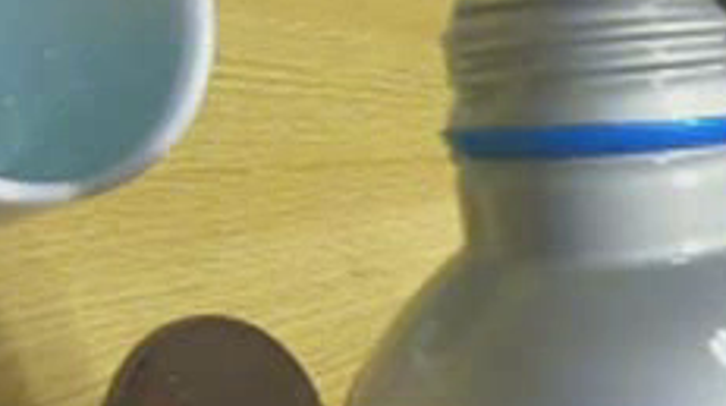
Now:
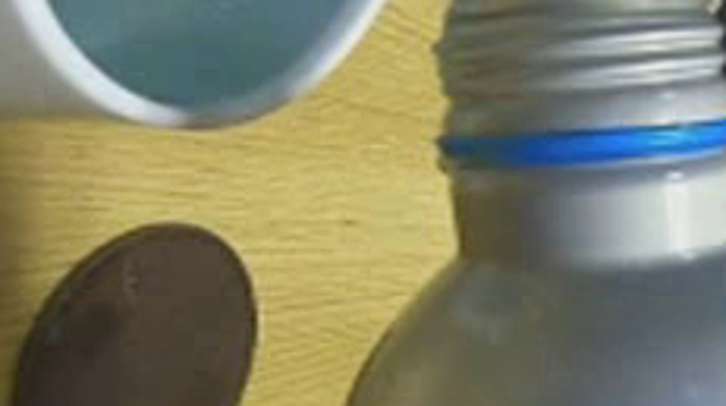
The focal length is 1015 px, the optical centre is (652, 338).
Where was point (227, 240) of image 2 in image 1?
[248, 320]
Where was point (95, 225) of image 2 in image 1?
[114, 338]
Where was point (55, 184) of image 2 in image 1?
[57, 312]
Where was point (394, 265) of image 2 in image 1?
[410, 292]
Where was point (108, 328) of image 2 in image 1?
out of view
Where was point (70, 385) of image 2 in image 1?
out of view
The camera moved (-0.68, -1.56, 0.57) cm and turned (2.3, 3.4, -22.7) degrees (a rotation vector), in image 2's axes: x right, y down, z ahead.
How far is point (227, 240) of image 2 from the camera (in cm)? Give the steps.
In image 1: (248, 320)
Lens distortion: too large to triangulate
Estimated depth ≈ 32.2 cm
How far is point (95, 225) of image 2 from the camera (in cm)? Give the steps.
In image 1: (114, 338)
Lens distortion: too large to triangulate
Estimated depth ≈ 24.9 cm
